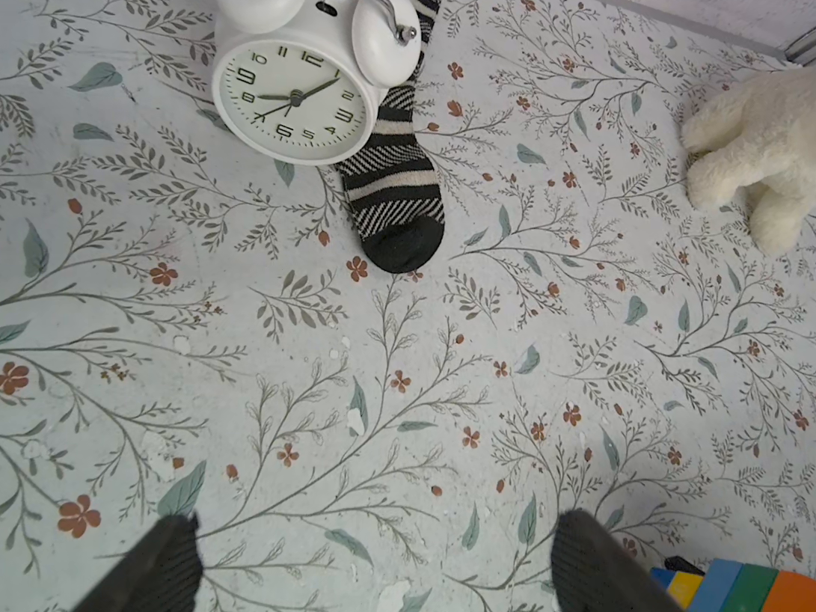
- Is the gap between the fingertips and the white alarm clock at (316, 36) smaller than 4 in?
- no
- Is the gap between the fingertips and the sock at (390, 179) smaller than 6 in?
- no
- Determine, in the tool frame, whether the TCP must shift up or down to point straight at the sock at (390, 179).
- down
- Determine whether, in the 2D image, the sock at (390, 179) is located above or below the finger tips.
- above
